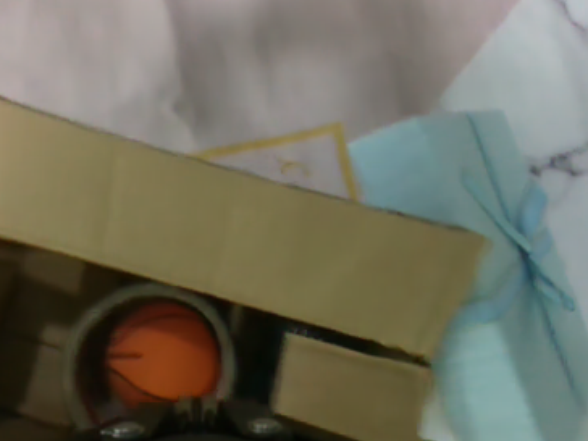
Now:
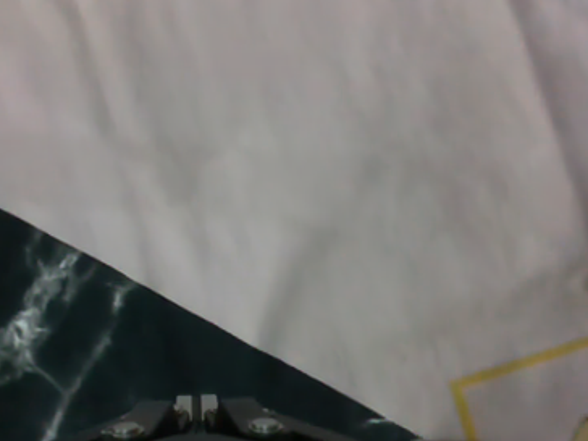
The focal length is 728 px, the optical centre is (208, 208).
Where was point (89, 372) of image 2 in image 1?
out of view
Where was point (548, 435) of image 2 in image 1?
hidden
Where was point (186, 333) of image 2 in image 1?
out of view
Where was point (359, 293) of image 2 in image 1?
out of view
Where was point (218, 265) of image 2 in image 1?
out of view
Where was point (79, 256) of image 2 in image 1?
out of view
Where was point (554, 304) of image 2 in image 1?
[149, 124]
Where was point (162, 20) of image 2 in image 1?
out of view
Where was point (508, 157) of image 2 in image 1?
out of view
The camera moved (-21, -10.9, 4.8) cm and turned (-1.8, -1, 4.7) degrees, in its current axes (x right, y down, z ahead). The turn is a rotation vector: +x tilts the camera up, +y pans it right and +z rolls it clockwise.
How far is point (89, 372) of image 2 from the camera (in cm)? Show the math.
Match in image 1: out of view, so can't triangulate
Estimated depth ≈ 38.9 cm
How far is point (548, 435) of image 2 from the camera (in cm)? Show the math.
Match in image 1: hidden, so can't triangulate
Estimated depth ≈ 37.8 cm
